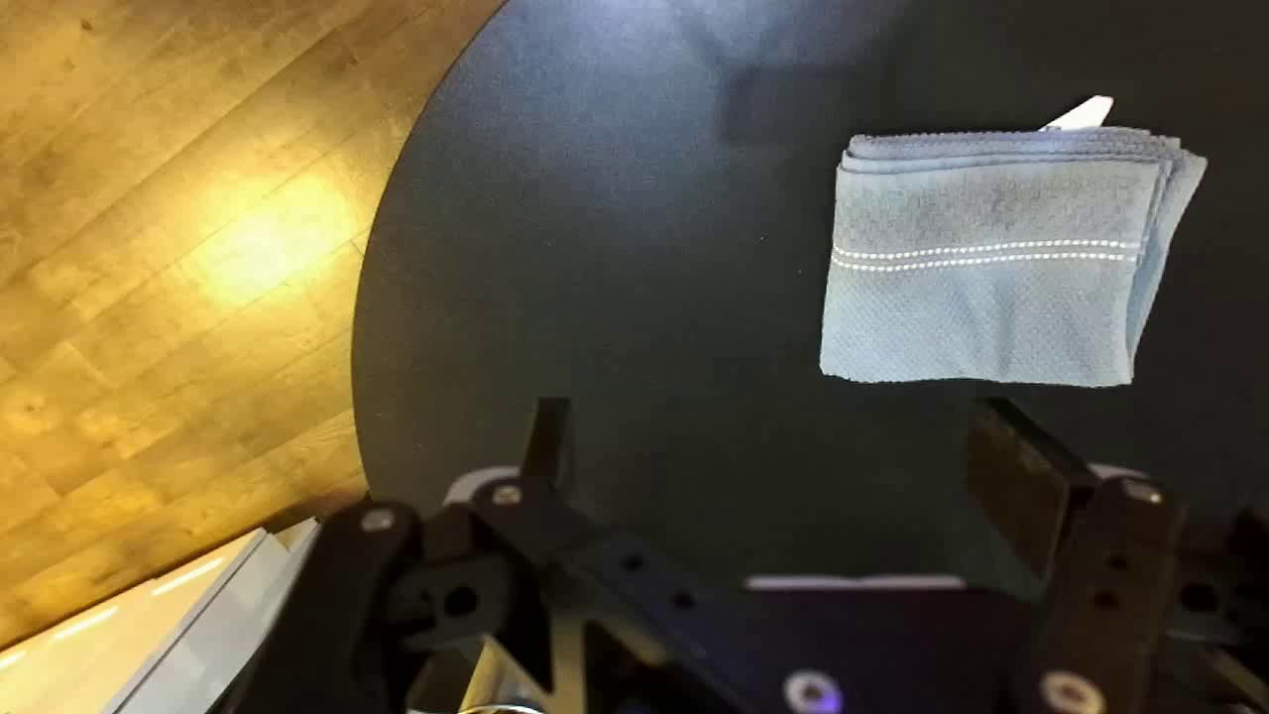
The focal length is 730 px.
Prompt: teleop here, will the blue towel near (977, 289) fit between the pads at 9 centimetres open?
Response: no

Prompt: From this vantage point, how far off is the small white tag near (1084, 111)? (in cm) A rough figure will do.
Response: about 47 centimetres

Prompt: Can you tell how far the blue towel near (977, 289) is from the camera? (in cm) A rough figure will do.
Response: about 50 centimetres

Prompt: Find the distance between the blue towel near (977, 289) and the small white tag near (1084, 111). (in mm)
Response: about 128 millimetres

